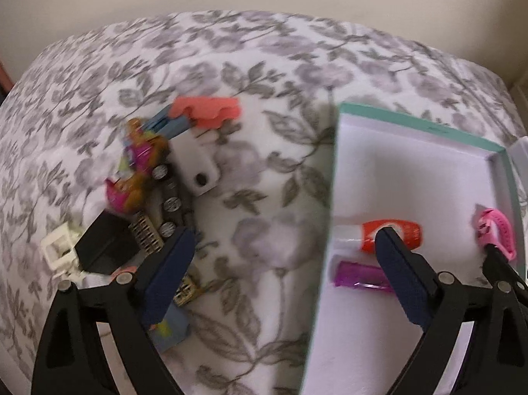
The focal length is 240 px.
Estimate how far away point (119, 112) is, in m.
0.24
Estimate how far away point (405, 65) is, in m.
0.29
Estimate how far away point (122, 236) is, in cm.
14.5
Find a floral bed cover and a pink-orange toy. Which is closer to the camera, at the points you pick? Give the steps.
Floral bed cover: at (270, 218), depth ≈ 18.5 cm
Pink-orange toy: at (208, 112), depth ≈ 21.1 cm
Compare the depths: 18.5 < 21.1
Answer: floral bed cover
